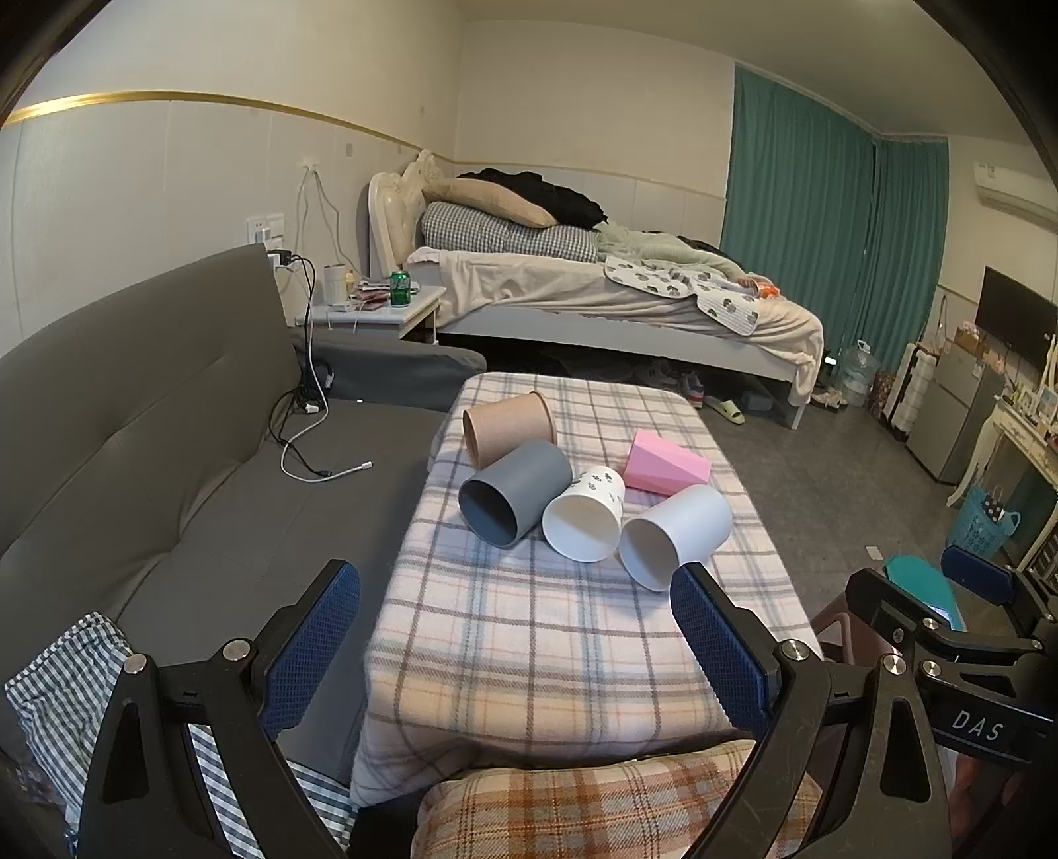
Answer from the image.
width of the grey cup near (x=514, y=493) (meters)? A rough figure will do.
Somewhere near 0.07 meters.

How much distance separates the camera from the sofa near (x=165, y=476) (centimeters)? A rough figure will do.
Estimated at 54 centimeters.

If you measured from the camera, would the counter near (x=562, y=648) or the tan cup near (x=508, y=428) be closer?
Pretty sure it's the counter.

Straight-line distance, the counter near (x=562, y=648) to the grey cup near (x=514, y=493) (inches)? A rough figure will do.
Around 5 inches.

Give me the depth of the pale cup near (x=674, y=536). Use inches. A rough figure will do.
It's roughly 12 inches from the lens.

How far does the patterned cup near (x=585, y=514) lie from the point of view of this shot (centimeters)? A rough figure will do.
It's roughly 35 centimeters from the lens.

